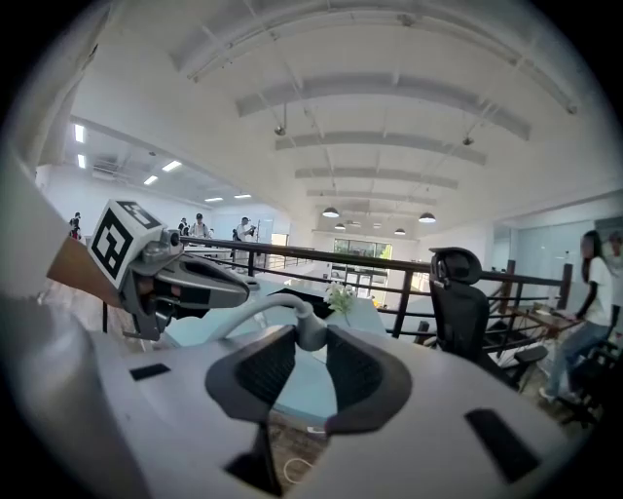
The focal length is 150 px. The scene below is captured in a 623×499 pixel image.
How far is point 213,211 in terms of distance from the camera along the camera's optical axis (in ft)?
19.772

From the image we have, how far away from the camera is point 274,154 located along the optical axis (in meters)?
3.760

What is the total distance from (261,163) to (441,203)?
6.366 metres

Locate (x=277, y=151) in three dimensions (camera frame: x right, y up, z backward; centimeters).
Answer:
(-102.7, 287.5, -371.4)

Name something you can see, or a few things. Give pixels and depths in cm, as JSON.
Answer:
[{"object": "plug", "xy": [308, 332], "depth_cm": 10.0}]

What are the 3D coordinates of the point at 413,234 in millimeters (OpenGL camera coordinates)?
(4466, 758, -5857)

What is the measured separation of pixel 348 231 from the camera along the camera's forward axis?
626.6 cm

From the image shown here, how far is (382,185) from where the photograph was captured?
4805 mm

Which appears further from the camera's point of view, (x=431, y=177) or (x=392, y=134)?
(x=431, y=177)

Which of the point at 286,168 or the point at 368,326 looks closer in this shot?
the point at 368,326

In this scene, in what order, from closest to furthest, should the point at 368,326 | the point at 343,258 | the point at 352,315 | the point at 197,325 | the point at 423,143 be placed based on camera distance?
the point at 197,325 < the point at 368,326 < the point at 352,315 < the point at 343,258 < the point at 423,143

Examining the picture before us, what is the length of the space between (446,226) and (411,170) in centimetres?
236.9

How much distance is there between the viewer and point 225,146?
233.0 centimetres

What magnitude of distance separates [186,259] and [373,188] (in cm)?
598.3

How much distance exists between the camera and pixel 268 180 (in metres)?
4.003

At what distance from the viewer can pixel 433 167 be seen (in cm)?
324.8

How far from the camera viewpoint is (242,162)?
2924 millimetres

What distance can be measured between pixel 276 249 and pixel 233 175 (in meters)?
2.640
